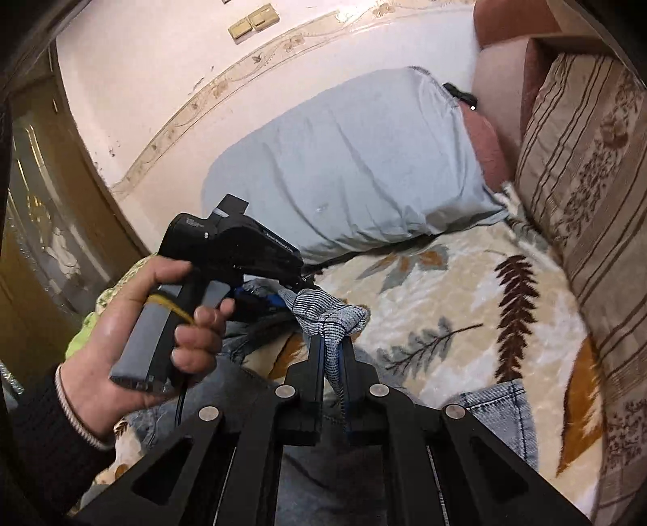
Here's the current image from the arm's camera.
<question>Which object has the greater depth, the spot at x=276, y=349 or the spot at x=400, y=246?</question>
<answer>the spot at x=400, y=246</answer>
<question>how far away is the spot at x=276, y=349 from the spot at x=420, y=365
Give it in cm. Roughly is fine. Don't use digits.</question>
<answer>twenty-two centimetres</answer>
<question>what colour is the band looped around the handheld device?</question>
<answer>the band around the device is yellow.</answer>
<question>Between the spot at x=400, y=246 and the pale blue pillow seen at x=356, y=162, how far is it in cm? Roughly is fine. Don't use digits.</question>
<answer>seventeen centimetres</answer>
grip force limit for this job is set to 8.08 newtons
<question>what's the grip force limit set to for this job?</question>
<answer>the grip force limit is 8.08 newtons.</answer>
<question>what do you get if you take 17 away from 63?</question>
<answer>it's 46</answer>
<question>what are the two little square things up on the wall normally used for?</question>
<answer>they look like light switches, which are normally used to turn lights on and off.</answer>
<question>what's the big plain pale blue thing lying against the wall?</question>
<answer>it's a pillow.</answer>
